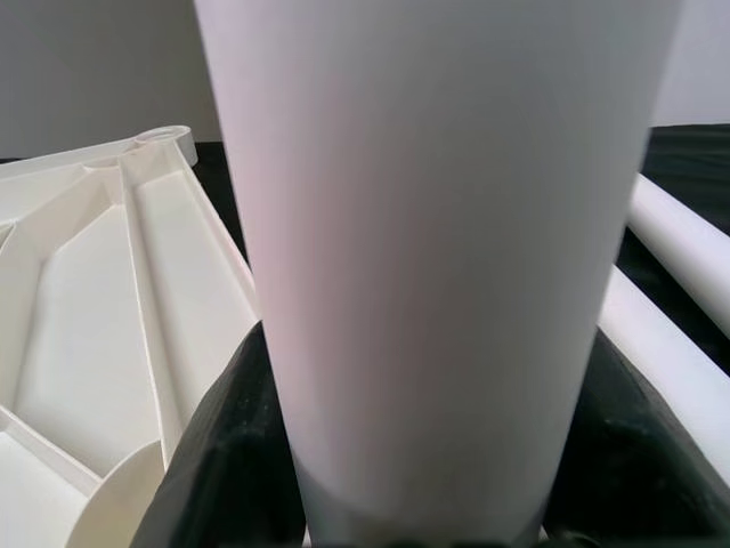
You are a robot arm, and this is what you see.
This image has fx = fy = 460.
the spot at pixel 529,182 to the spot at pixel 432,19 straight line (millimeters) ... 19
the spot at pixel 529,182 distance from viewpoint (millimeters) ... 48
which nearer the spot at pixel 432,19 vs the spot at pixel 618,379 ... spot at pixel 432,19
